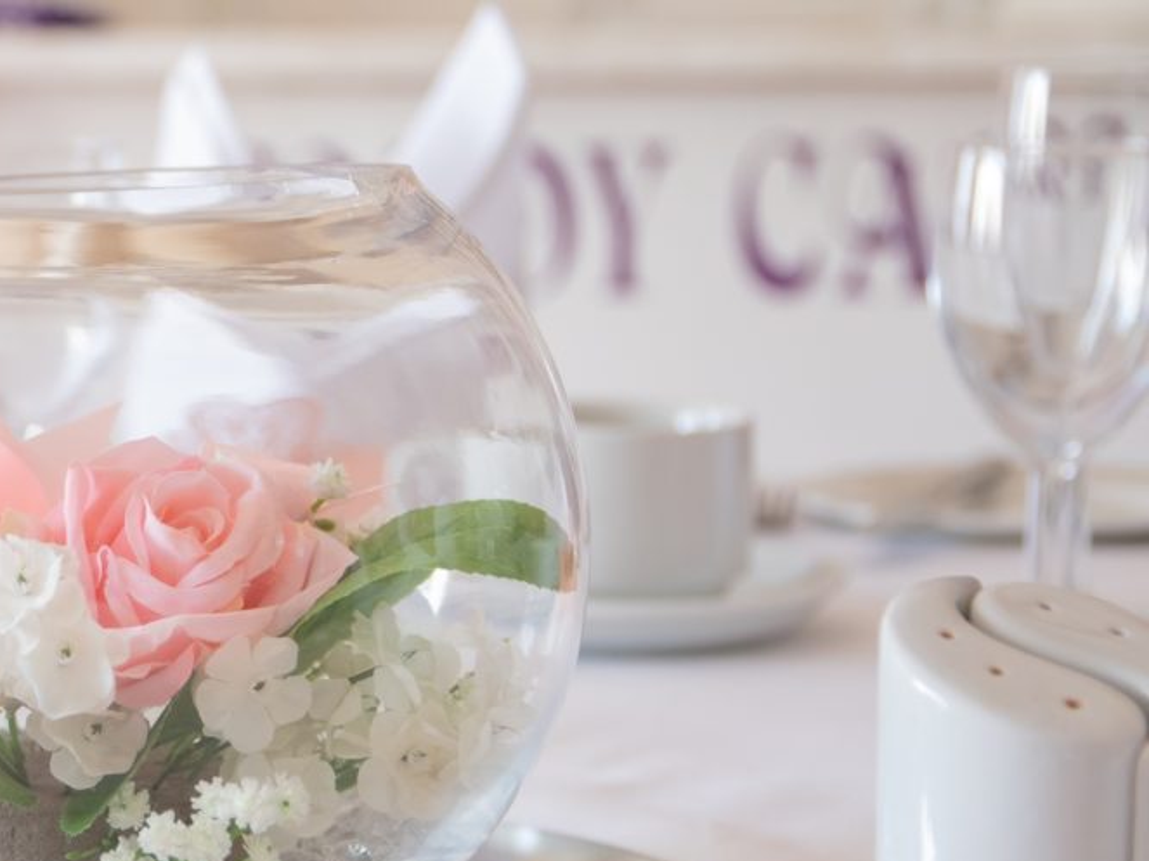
<question>From this vantage point, how far off is the floral arrangement?</question>
<answer>30.7 inches</answer>
<question>In terms of distance from the camera, does point (519, 421) exceed the white saucer @ (718, 614)?</question>
<answer>no</answer>
<question>I'm wondering how far the round glass fishbowl vase @ (104, 565) is from the white saucer @ (718, 614).</question>
<answer>18.1 inches</answer>
